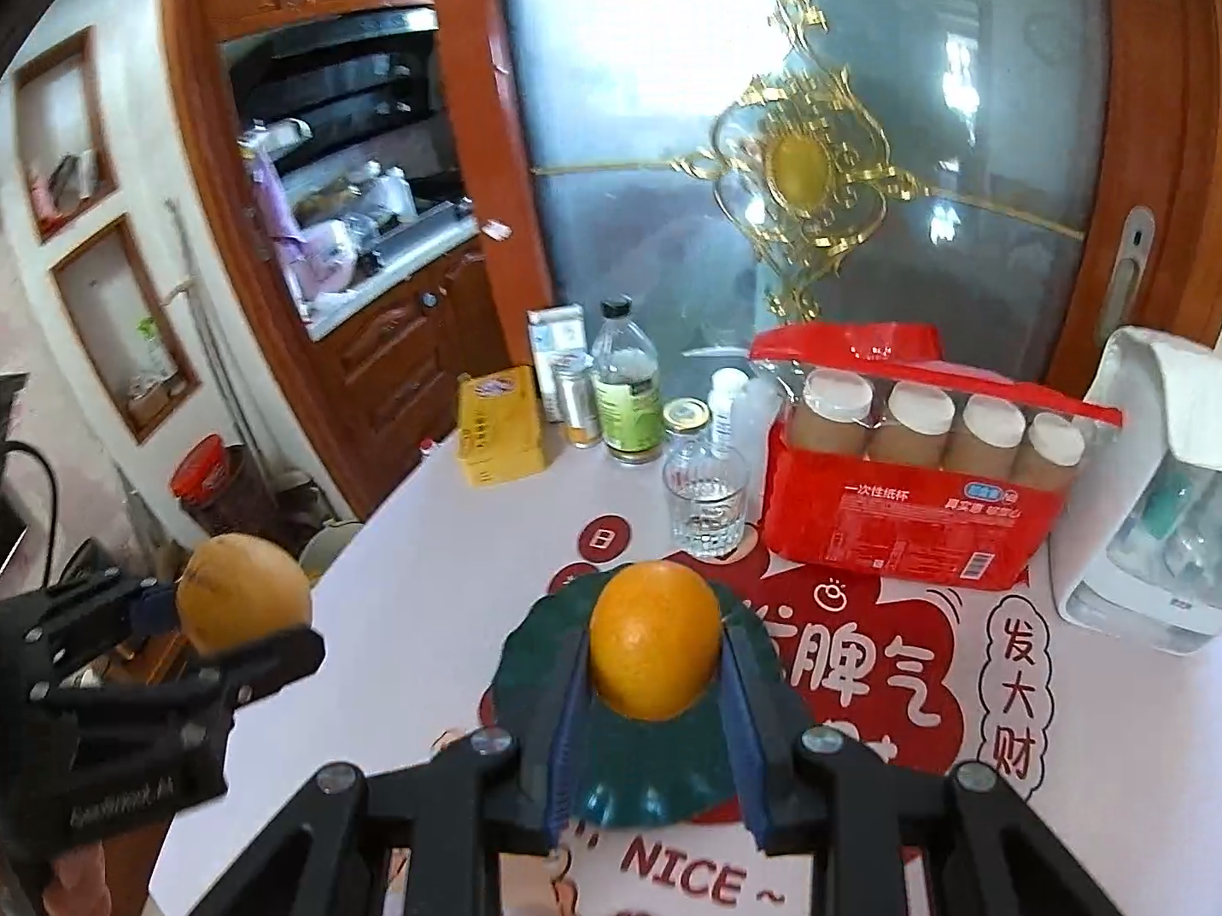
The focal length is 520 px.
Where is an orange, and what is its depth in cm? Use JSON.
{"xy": [653, 624], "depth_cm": 11.0}
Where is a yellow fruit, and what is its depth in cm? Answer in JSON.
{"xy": [241, 589], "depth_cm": 12.7}
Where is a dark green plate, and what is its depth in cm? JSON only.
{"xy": [644, 774], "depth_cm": 36.7}
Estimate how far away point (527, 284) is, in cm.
60.3
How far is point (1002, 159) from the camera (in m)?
0.314
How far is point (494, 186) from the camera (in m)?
0.509
